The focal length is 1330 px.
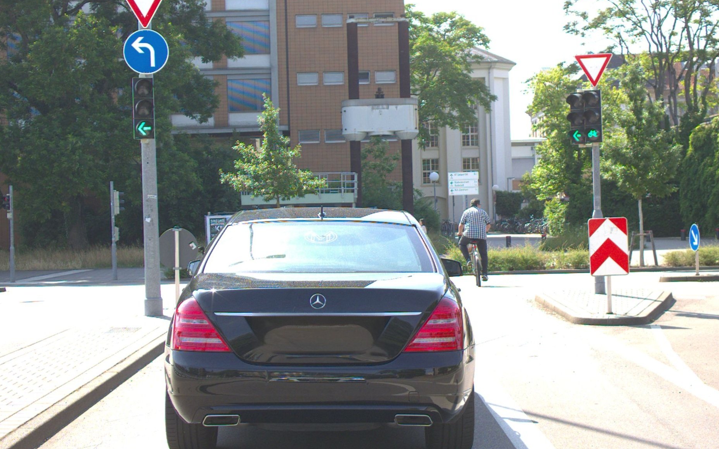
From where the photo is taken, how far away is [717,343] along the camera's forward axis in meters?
15.0

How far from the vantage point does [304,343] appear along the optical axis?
7.07 meters

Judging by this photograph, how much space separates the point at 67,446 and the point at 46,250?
5639 cm

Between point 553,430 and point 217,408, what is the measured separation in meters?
2.98

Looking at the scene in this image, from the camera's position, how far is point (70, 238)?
66.9 metres

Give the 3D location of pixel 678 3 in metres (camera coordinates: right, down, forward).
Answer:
(17.73, -12.22, 74.05)

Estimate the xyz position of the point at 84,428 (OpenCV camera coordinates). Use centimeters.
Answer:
(-190, 140, 919)

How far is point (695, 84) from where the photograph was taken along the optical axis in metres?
76.1

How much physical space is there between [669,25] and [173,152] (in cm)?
3090

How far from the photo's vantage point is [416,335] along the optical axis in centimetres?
701

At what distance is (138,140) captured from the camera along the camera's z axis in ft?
184

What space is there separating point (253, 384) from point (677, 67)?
7023 cm

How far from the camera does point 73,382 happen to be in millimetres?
10834

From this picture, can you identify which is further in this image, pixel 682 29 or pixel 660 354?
pixel 682 29

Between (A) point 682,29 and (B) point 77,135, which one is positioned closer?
(B) point 77,135

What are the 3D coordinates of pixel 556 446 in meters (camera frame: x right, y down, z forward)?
(1.28, 1.43, 8.67)

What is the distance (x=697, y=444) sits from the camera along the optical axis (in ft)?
28.6

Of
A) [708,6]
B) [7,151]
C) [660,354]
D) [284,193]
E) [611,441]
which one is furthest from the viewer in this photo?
[708,6]

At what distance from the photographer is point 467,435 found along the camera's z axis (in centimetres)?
773

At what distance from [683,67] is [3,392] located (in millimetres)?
65887

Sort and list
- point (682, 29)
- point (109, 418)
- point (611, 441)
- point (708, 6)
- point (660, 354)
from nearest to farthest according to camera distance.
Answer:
point (611, 441), point (109, 418), point (660, 354), point (708, 6), point (682, 29)

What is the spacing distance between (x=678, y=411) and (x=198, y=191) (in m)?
54.0

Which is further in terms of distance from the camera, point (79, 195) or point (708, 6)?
point (708, 6)
